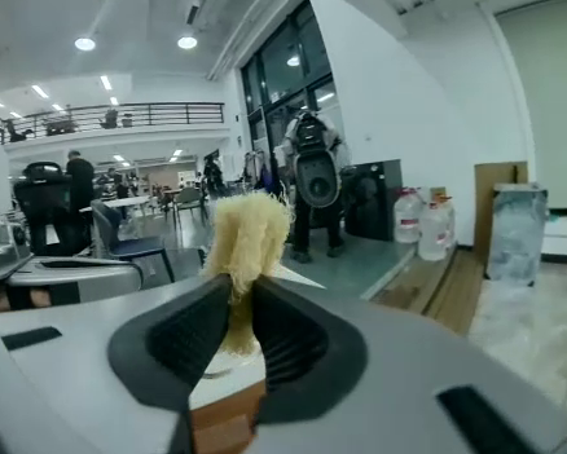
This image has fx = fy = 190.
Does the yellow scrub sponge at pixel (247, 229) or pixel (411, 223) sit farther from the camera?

pixel (411, 223)

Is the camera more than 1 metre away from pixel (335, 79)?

yes

